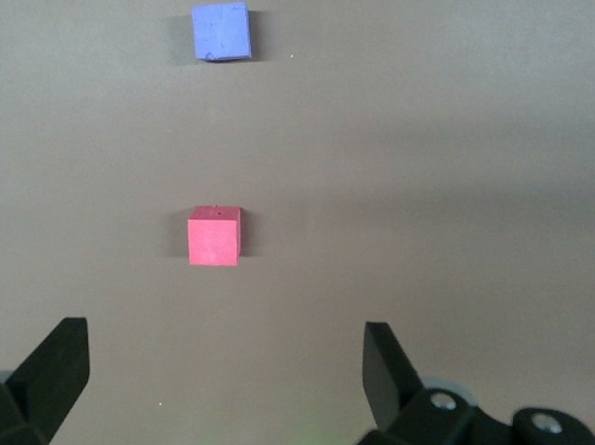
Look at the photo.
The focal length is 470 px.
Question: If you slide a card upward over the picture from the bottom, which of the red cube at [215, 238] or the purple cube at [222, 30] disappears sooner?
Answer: the red cube

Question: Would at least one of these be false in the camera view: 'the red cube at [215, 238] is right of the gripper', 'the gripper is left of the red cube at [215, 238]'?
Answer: yes

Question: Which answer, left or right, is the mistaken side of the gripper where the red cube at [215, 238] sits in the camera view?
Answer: right

